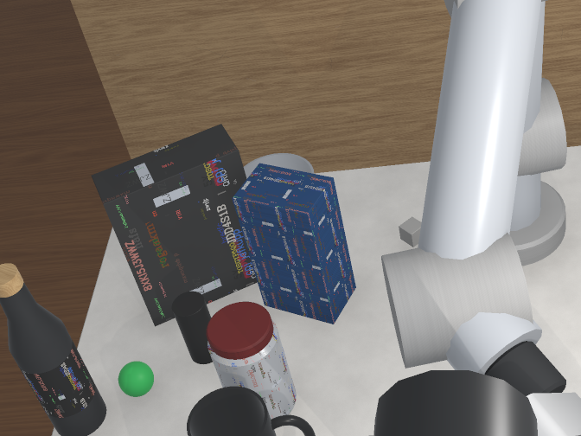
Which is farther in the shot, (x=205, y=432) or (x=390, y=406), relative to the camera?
(x=205, y=432)

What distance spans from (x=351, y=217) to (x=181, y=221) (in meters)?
0.26

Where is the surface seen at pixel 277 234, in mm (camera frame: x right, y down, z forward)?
(-14, 17, 1046)

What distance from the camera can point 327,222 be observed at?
1.04 m

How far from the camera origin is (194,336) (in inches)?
42.29

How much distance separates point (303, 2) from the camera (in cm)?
125.7

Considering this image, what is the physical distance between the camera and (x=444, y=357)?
0.83 meters

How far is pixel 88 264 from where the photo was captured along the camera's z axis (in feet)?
7.64

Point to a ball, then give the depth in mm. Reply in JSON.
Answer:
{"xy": [136, 379], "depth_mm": 1063}

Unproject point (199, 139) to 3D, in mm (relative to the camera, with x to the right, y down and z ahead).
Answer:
(-103, -88, 1088)

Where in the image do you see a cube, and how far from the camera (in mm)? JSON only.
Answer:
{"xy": [411, 231], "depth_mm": 1171}

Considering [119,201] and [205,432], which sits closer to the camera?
[205,432]

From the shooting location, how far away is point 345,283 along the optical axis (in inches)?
44.05

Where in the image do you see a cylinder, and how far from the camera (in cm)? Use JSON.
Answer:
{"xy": [194, 324], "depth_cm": 106.1}

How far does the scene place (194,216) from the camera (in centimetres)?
109.0

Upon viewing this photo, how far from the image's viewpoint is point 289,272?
108.4 cm

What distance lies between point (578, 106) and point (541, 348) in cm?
44.6

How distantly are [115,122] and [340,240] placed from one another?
70.65 inches

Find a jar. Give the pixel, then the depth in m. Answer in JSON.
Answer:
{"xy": [252, 355], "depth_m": 0.947}

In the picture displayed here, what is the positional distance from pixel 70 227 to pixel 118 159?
10.60 inches

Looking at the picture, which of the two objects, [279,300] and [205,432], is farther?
[279,300]
